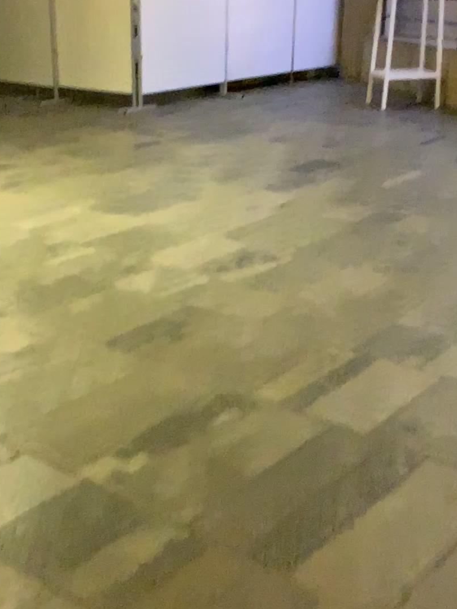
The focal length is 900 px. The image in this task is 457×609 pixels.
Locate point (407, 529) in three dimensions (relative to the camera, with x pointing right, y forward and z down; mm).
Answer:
(364, 1860, 461)

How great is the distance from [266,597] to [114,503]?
43 centimetres

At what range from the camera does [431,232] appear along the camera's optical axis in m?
3.97

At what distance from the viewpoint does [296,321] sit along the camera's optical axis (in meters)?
2.94

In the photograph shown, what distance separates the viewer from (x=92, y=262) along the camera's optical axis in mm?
3458

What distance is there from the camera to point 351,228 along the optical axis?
4.00 m

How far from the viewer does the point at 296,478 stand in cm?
204

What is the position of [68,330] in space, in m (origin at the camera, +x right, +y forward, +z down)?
(-0.51, 2.81, 0.08)

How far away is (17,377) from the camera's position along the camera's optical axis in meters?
2.48

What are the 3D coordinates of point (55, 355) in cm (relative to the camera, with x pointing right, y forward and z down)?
(-51, 263, 15)

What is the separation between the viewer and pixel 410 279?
338 cm

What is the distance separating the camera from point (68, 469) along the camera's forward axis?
2042mm

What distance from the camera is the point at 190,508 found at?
1.91m
